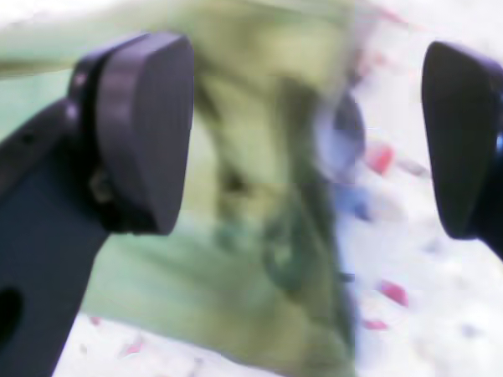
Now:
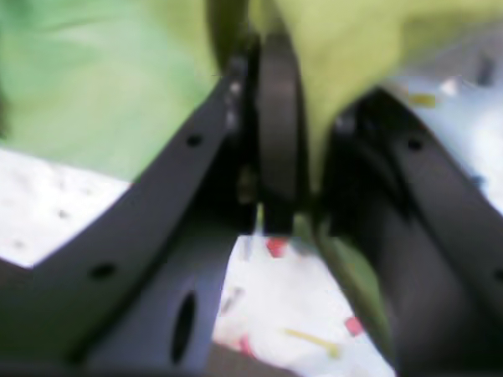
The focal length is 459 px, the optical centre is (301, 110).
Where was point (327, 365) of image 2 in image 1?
out of view
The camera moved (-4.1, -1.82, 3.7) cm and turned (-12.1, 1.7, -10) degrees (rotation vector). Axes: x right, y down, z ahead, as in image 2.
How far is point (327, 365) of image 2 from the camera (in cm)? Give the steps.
Same point in image 1: out of view, so can't triangulate
Depth ≈ 20.2 cm
